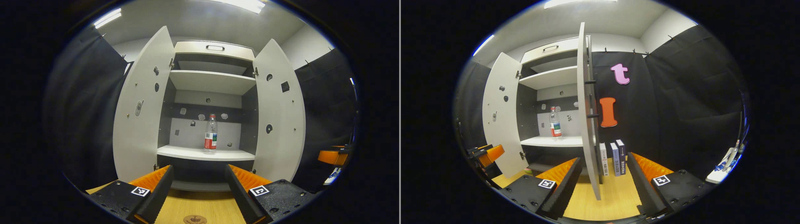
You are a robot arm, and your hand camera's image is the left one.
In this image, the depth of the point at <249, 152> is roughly 20 in.
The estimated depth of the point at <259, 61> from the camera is 17 in.
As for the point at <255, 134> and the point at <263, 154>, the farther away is the point at <255, 134>.
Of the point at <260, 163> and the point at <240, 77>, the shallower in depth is the point at <260, 163>.
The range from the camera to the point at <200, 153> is 20 in.
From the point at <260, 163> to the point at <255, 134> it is 7 in.
